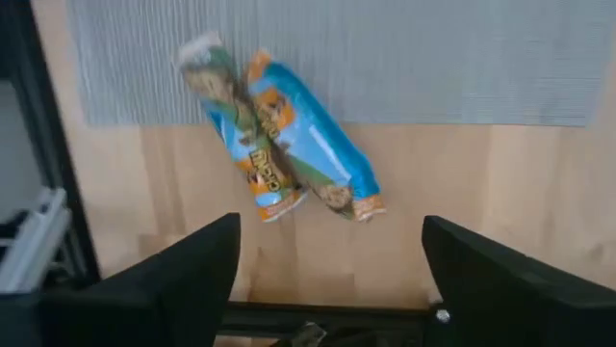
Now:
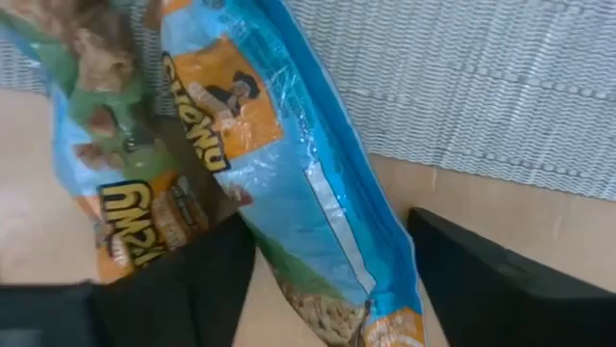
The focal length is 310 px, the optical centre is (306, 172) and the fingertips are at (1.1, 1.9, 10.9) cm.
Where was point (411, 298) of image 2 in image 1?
[375, 188]
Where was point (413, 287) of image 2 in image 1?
[375, 182]
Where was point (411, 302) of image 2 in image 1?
[376, 190]
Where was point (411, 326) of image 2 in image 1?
[378, 203]
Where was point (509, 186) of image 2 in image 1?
[405, 125]
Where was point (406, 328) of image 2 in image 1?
[375, 204]
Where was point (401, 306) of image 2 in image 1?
[372, 193]
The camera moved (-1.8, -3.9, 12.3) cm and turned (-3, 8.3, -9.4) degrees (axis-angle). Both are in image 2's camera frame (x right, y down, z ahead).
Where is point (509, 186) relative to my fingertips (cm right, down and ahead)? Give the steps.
Match in image 1: (405, 125)
Lens distortion: small
Without the rotation = (405, 125) rotated by (3, -8.3, 9.4) degrees = (366, 123)
Shift in x = 366 − 509 = -143 px
Pixels from centre = 366 − 306 = 60 px
Depth = (focal length × move right − pixels from centre × move ahead) / shift = (310 × (-1.8) − 60 × 12.3) / (-143) = (-558 − 738) / (-143) = -1296 / (-143) = 9.1 cm
Right of the camera = (x − centre x) × depth / focal length = (509 − 306) × 9.1 / 310 = 6.0 cm
Down from the camera = (y − centre y) × depth / focal length = (186 − 172) × 9.1 / 310 = 0.4 cm
From the fingertips = (right, down, depth) − fingertips = (6.0, 0.4, 9.1) − (1.1, 1.9, 10.9) = (4.9, -1.5, -1.8) cm
If I closed now, would that point be between the fingertips? no
